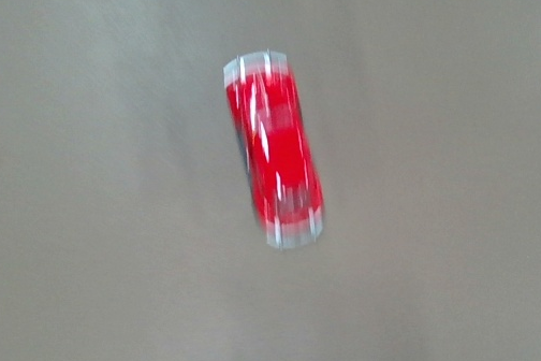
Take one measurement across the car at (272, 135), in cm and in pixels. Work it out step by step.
Real size ≈ 13.5 cm
Opposite edges: (252, 52), (299, 245)
Size in the image = √((299 − 252)² + (245 − 52)²) = 199 px
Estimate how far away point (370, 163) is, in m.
0.30
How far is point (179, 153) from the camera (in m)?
0.28
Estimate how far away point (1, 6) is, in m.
0.26
